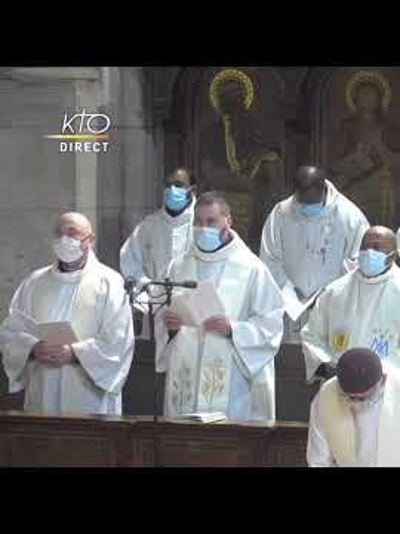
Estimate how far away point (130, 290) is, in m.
13.930
